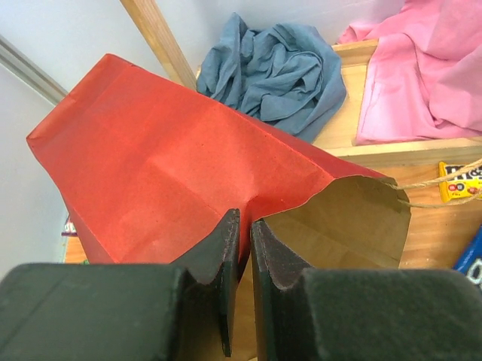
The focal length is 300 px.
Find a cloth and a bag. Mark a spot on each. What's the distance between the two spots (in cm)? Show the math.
Cloth: pixel (276, 74), depth: about 49.4 cm
Bag: pixel (147, 159), depth: about 20.4 cm
Gap across the image: about 20.5 cm
Depth gap = 49.4 - 20.4 = 29.0 cm
Distance = sqrt(gap across the image^2 + depth gap^2) = sqrt(20.5^2 + 29.0^2) = 35.5 cm
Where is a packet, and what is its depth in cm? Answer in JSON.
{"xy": [465, 184], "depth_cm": 43.1}
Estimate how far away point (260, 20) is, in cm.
55.1
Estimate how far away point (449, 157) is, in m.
0.45
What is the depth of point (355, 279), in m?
0.03
